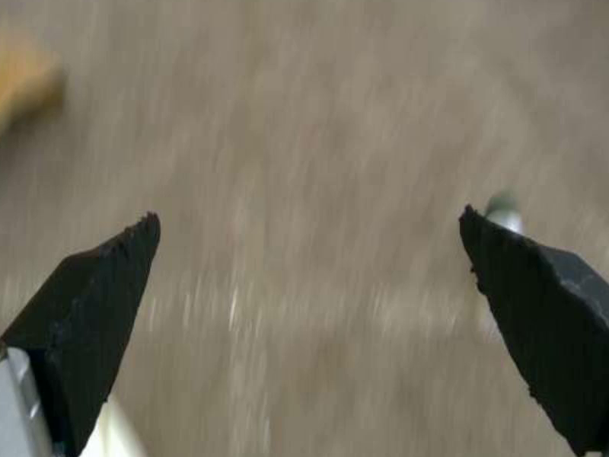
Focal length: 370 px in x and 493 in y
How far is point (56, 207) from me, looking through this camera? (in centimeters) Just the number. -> 39.2
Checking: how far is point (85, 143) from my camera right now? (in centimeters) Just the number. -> 43.3
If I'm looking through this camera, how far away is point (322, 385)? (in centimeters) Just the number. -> 39.2
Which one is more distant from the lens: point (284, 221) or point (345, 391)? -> point (284, 221)
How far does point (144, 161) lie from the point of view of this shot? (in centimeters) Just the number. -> 44.4
